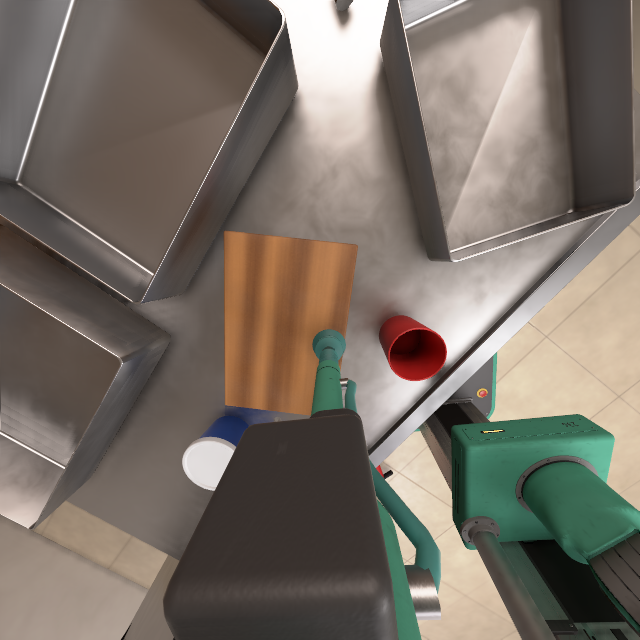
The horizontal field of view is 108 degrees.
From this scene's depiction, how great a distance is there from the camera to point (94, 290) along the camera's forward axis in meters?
0.368

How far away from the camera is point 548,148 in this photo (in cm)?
29.9

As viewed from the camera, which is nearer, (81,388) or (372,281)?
(372,281)

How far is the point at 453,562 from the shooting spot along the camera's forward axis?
1.746 metres

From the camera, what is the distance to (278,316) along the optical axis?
8.78 inches

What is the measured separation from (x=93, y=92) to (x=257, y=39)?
0.232 metres

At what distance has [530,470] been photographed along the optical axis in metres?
0.515

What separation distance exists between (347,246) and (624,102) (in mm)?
328

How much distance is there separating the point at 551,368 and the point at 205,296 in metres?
1.795

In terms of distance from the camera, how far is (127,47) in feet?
0.963

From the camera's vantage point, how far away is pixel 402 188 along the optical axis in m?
0.324

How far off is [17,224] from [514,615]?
982mm

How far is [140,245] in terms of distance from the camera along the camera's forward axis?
35.7 centimetres

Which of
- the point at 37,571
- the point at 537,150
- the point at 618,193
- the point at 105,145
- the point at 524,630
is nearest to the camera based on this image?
the point at 618,193

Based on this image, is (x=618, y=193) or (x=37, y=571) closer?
(x=618, y=193)

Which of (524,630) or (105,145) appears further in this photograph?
(524,630)

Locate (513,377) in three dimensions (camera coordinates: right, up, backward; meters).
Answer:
(1.117, -0.332, -1.342)

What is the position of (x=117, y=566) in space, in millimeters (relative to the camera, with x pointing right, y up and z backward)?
(-1698, -2067, -1950)

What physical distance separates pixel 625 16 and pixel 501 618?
3.382 meters

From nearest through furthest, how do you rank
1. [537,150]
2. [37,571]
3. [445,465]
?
[537,150], [445,465], [37,571]

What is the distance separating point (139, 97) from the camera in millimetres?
307

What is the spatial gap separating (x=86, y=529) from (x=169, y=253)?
2.890 metres

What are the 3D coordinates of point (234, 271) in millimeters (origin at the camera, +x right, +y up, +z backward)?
(-79, 45, -214)
